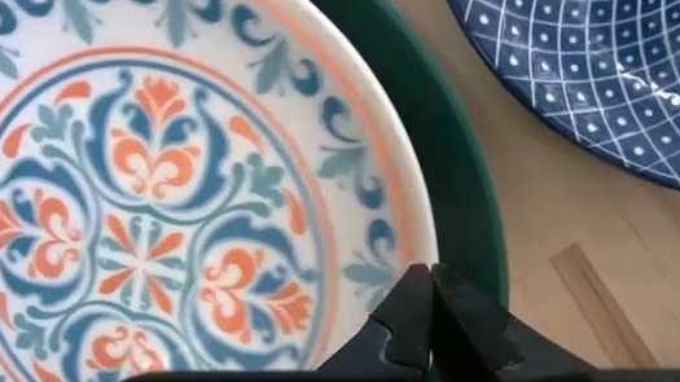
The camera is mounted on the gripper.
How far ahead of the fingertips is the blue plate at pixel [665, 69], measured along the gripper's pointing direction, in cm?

4.1cm

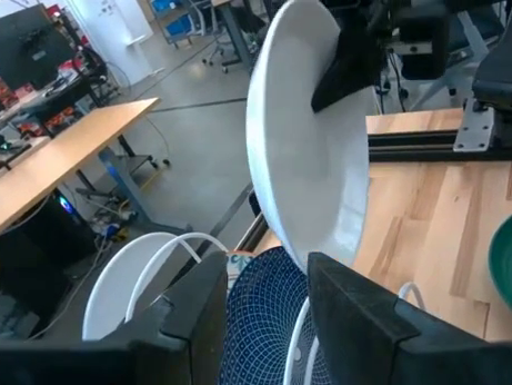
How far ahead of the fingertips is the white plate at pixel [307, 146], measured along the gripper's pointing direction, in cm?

21.5cm

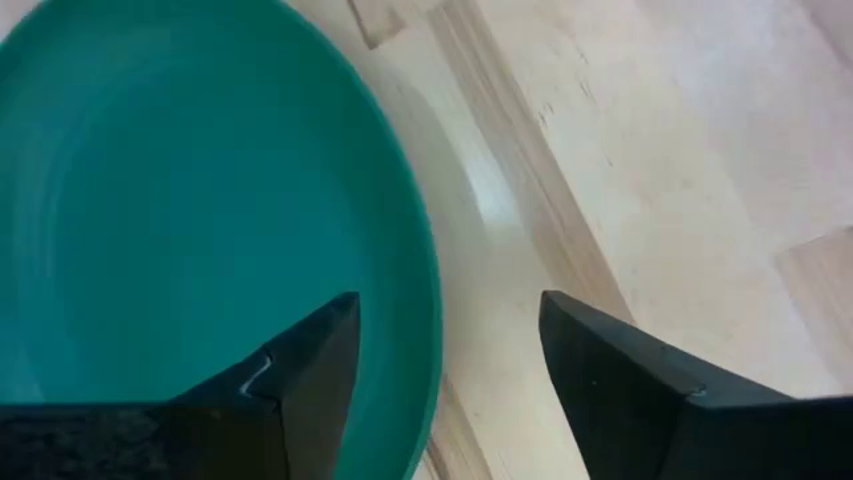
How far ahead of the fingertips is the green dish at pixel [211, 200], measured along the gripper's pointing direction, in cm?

8.3cm

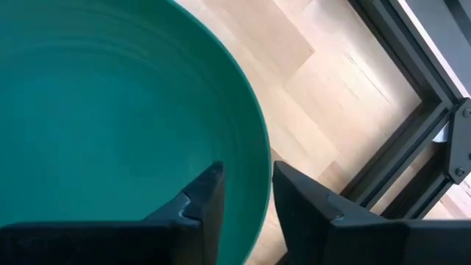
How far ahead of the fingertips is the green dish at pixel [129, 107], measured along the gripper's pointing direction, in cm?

7.1cm

